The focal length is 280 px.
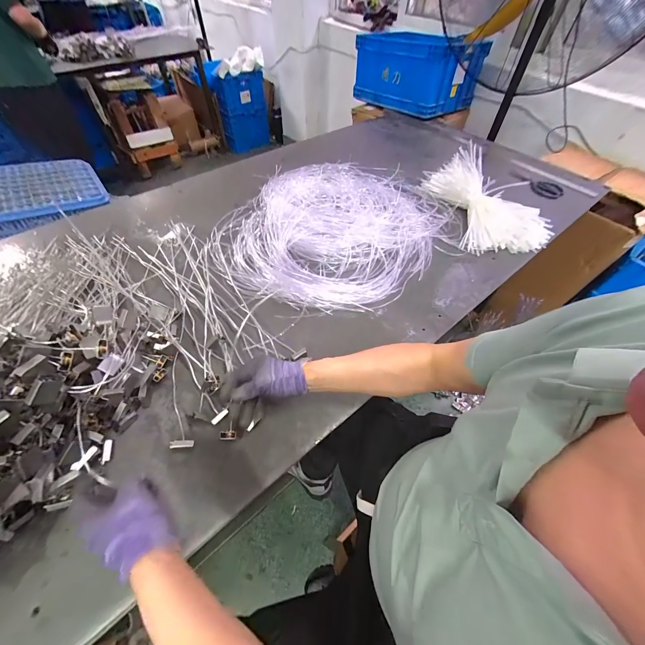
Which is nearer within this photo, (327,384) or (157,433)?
(327,384)

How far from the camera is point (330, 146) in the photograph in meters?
1.30

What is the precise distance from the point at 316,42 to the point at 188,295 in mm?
2522

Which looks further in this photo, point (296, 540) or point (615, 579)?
point (296, 540)

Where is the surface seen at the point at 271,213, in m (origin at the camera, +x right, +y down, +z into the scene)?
(-0.145, -0.311, 0.805)

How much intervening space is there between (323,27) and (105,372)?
267.1 centimetres

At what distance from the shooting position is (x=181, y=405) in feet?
1.75

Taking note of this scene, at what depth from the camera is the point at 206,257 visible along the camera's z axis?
760 mm

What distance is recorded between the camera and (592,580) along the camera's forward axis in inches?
5.32

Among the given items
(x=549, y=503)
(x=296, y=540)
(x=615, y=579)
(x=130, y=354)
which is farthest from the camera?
(x=296, y=540)

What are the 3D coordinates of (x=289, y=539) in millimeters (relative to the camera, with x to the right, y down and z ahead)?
(-118, 781, 1011)

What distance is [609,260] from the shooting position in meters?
0.99

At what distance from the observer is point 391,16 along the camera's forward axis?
1750 mm

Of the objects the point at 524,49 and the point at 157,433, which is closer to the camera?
the point at 157,433

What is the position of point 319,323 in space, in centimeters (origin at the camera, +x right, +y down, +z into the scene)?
(-0.8, 0.3, 69.2)

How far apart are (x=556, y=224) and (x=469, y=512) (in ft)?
3.64

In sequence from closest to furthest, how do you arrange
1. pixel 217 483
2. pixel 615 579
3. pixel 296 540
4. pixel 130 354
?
pixel 615 579 < pixel 217 483 < pixel 130 354 < pixel 296 540

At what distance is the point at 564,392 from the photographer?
181mm

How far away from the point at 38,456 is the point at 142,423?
6.07 inches

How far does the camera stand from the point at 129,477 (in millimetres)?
461

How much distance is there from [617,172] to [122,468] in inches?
71.58

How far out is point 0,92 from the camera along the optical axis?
5.673ft

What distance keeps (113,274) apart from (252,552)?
3.335 ft
